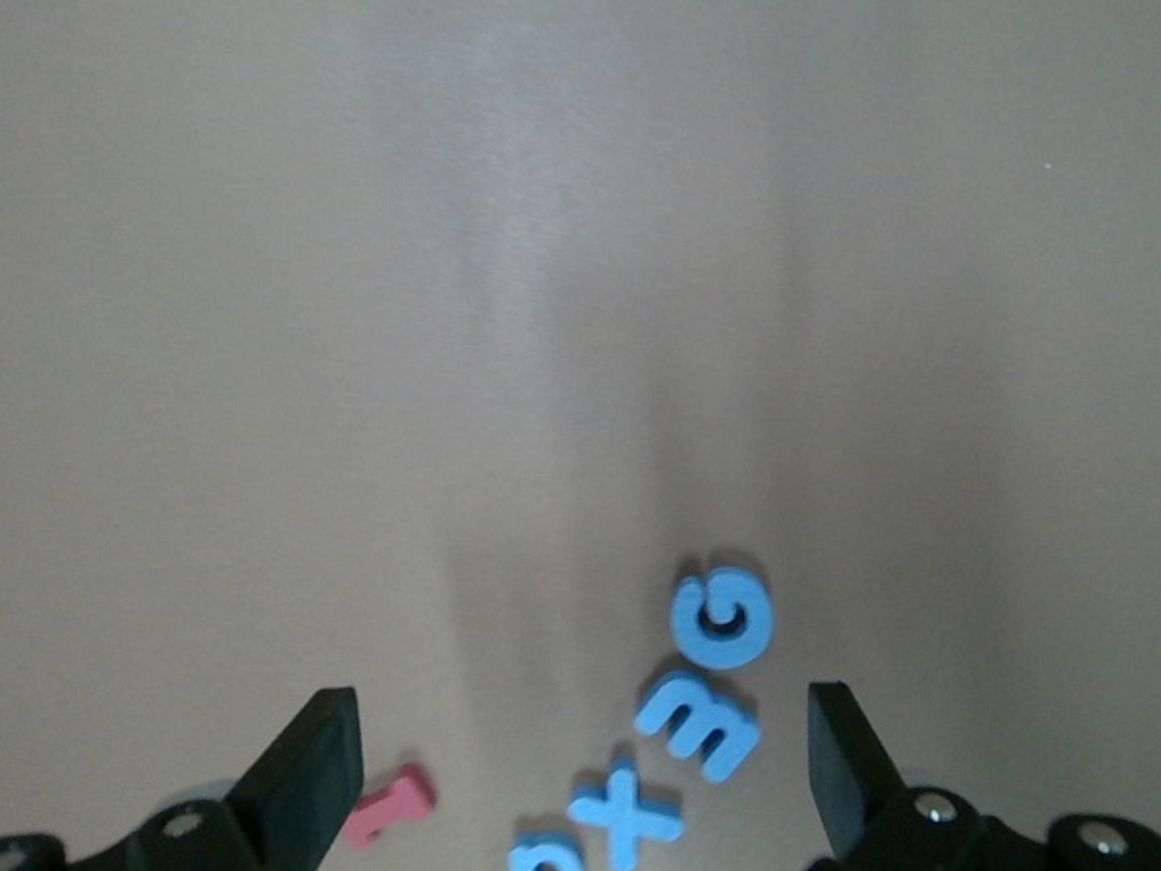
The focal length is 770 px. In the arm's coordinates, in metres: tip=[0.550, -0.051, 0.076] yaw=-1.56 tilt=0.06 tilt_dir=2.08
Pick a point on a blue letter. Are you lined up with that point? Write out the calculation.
Blue letter: at (717, 727)
Where the gripper would land: (614, 568)
Offset right in the picture: about 0.033 m
Offset up in the picture: about -0.052 m
Picture right, in the arm's axes = (cos(yaw), sin(yaw)) = (cos(-1.56), sin(-1.56)) = (0.011, -1.000)
Picture up, in the arm's axes = (-sin(yaw), cos(yaw)) = (1.000, 0.011)
Move = offset right * picture right + offset up * picture up = 0.033 * (0.011, -1.000) + (-0.052) * (1.000, 0.011) = (-0.052, -0.034) m
Goal = tip + move = (0.550, -0.051) + (-0.052, -0.034) = (0.498, -0.085) m
Distance to move = sqrt((-0.052)^2 + (-0.034)^2) = 0.062 m
Lined up (within 0.02 m)? 0.062 >= 0.02, so no
